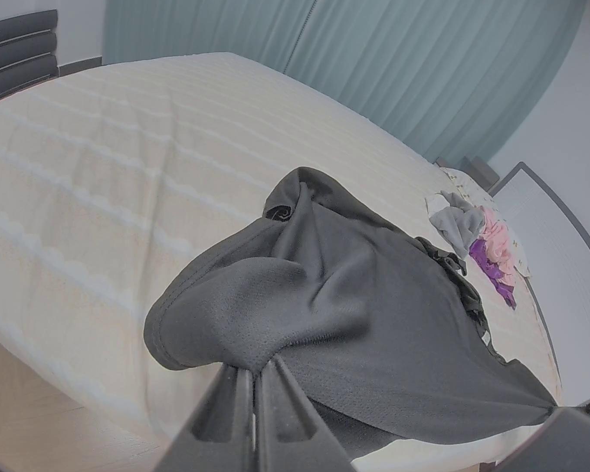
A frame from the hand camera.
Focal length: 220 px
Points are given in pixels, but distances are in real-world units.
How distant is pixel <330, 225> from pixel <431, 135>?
1.69 m.
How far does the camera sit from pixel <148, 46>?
1.20 m.
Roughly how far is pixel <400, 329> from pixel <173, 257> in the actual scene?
0.27 m.
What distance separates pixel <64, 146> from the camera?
0.19 m.
